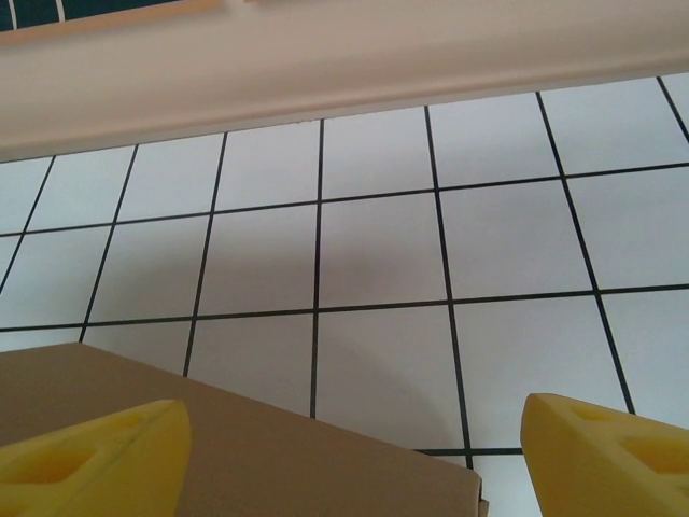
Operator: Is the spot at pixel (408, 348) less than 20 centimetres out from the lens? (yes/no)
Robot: no
